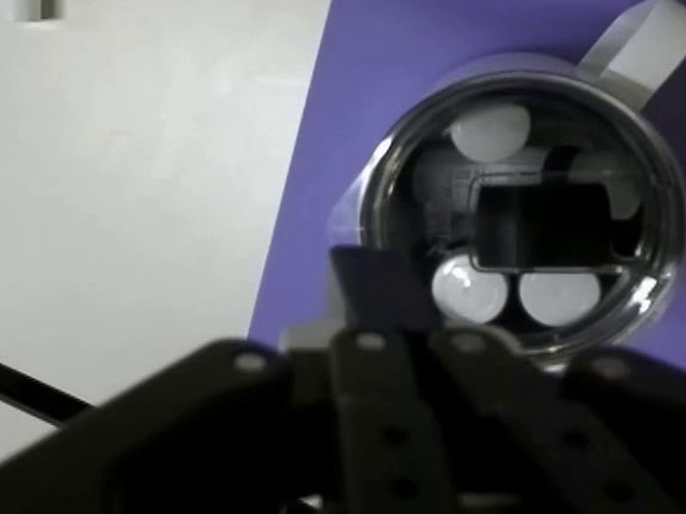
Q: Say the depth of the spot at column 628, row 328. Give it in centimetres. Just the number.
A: 24.7
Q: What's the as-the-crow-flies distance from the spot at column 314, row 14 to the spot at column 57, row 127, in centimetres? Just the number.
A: 12.4
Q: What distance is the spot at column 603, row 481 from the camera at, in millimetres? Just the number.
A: 97
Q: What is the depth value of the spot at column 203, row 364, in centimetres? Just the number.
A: 11.9
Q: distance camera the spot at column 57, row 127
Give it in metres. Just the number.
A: 0.366
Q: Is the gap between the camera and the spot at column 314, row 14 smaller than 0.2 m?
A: No
